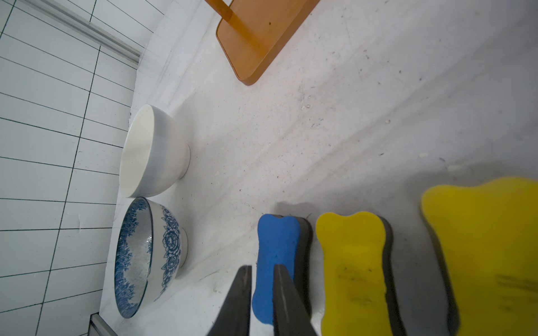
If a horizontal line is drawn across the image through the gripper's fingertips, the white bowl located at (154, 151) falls above it.
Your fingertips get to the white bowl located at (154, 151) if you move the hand 12.6 cm to the left, 0.6 cm up and 13.9 cm forward.
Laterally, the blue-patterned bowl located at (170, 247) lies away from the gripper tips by 9.8 cm to the left.
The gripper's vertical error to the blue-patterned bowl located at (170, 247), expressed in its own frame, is 7.1 cm down.
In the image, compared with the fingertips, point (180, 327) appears lower.
